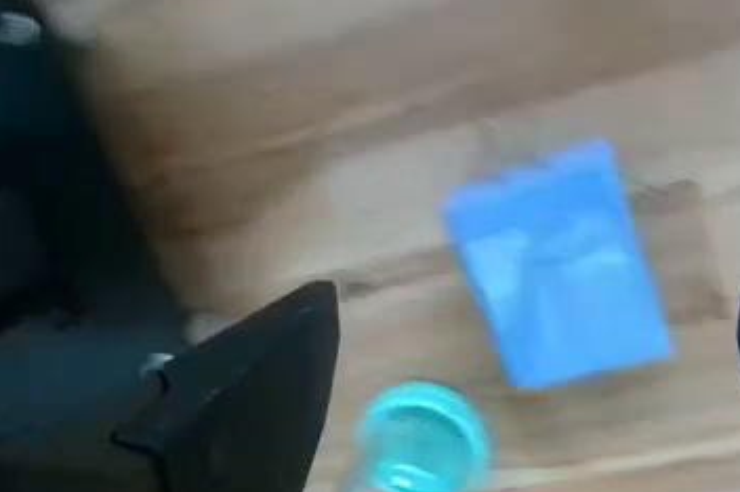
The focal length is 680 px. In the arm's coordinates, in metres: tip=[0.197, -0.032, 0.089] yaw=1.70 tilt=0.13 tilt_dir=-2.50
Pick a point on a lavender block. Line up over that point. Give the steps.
Lavender block: pixel (558, 261)
Where the gripper would land: (529, 215)
Offset right in the image ~ 0.008 m
Offset up in the image ~ -0.012 m
Image right, in the arm's axes = (cos(yaw), sin(yaw)) = (cos(1.70), sin(1.70)) = (-0.129, 0.992)
Image up, in the arm's axes = (-sin(yaw), cos(yaw)) = (-0.992, -0.129)
Move = offset right * image right + offset up * image up = 0.008 * (-0.129, 0.992) + (-0.012) * (-0.992, -0.129) = (0.011, 0.009) m
Goal = tip + move = (0.197, -0.032) + (0.011, 0.009) = (0.208, -0.023) m
Distance to move = sqrt(0.011**2 + 0.009**2) = 0.014 m
Lined up already (within 0.02 m)? 0.014 < 0.02, so yes
